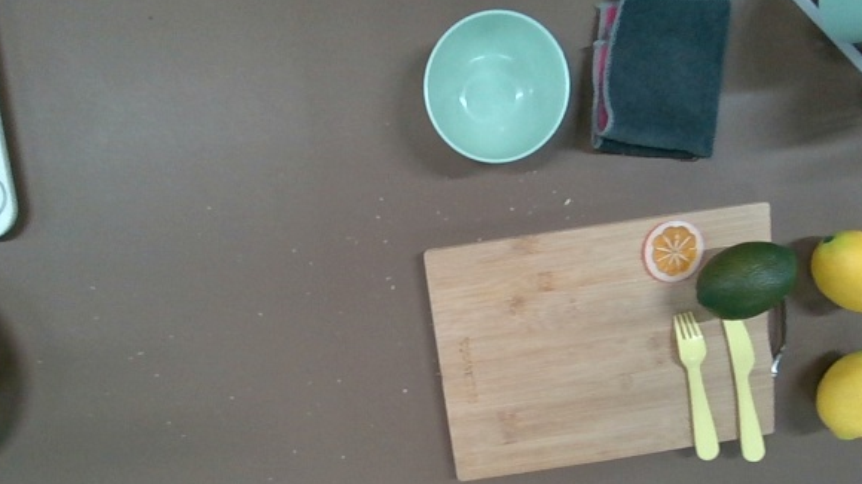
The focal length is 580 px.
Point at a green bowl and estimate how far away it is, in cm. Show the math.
Pixel: (497, 86)
Edge pixels: (497, 11), (497, 162)
Size in the image = 162 - 11 = 151 px
Physical size ≈ 12.0 cm
Distance = focal length * physical size / size in the image = 580 * 12.0 / 151 = 46.1 cm
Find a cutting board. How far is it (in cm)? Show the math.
Pixel: (562, 371)
Edge pixels: (595, 225), (628, 456)
Size in the image = sqrt((628 - 595)^2 + (456 - 225)^2) = 233 px
Physical size ≈ 23.8 cm
Distance = focal length * physical size / size in the image = 580 * 23.8 / 233 = 59.2 cm
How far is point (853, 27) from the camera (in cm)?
45.8
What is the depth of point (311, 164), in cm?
52.9
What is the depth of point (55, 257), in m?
0.540
